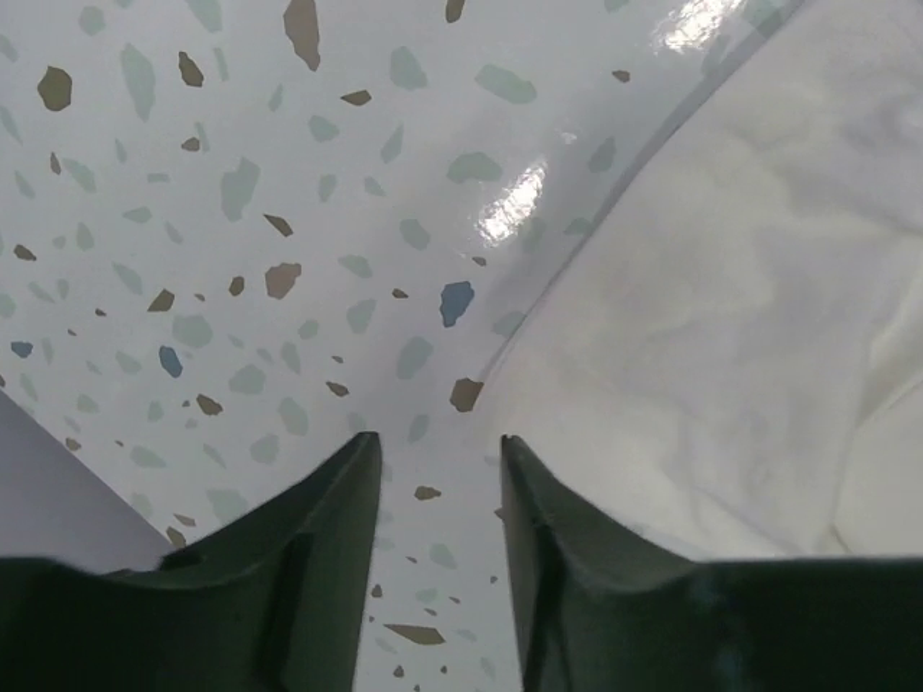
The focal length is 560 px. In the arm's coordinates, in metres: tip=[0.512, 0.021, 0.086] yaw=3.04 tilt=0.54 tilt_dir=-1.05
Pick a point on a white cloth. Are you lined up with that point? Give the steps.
White cloth: at (713, 375)
Where the gripper would land: (507, 346)
Gap right in the image ~ 0.072 m
Gap up in the image ~ -0.002 m
Image right, in the arm's axes = (cos(yaw), sin(yaw)) = (cos(3.04), sin(3.04)) = (-0.995, 0.101)
Image up, in the arm's axes = (-sin(yaw), cos(yaw)) = (-0.101, -0.995)
Move = gap right * image right + gap up * image up = 0.072 * (-0.995, 0.101) + (-0.002) * (-0.101, -0.995) = (-0.071, 0.009) m
Target = tip + move = (0.512, 0.021) + (-0.071, 0.009) = (0.441, 0.030) m
Distance to move = sqrt((-0.071)**2 + 0.009**2) = 0.072 m
Lined up (within 0.02 m)? 0.072 >= 0.02, so no
